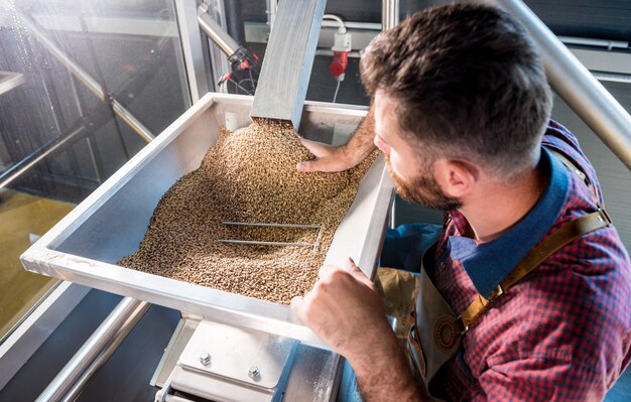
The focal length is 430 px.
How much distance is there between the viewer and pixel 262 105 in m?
1.18

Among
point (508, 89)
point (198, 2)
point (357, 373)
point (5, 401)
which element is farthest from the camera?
point (198, 2)

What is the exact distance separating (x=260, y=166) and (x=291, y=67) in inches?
11.3

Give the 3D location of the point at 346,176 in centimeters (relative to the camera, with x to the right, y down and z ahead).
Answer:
(8, -7, 117)

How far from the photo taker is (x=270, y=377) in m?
0.79

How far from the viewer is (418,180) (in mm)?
750

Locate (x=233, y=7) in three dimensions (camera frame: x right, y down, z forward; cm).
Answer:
(-32, -76, 171)

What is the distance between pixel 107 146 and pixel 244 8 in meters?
0.88

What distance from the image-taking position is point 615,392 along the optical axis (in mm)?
1330

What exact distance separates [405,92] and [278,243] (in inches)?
20.3

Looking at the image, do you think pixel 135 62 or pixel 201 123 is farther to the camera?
pixel 135 62

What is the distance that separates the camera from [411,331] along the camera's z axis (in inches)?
43.3

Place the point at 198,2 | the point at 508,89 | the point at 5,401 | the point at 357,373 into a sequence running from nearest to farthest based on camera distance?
1. the point at 508,89
2. the point at 357,373
3. the point at 5,401
4. the point at 198,2

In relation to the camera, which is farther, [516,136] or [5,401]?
[5,401]

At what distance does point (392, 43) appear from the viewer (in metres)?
0.68

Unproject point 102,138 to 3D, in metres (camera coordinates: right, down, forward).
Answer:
(-0.81, -0.24, 1.65)

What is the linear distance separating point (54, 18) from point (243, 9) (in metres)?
0.96

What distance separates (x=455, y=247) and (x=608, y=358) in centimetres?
32

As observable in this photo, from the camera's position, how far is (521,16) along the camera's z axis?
0.75 meters

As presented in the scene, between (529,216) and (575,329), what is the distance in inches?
7.3

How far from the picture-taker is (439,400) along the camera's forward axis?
82 centimetres

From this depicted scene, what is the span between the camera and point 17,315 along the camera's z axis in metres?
1.17

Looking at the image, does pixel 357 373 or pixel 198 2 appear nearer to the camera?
pixel 357 373
